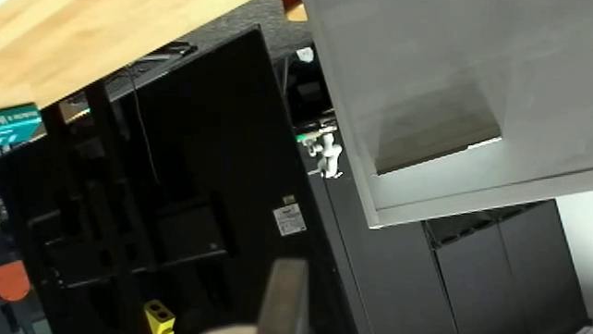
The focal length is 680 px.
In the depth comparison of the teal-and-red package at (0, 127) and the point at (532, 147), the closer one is the teal-and-red package at (0, 127).
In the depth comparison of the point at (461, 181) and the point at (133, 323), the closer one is the point at (461, 181).
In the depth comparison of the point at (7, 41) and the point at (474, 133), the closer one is the point at (7, 41).
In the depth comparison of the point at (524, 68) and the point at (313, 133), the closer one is the point at (524, 68).
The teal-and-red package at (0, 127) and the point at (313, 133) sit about 13.0 feet from each other.
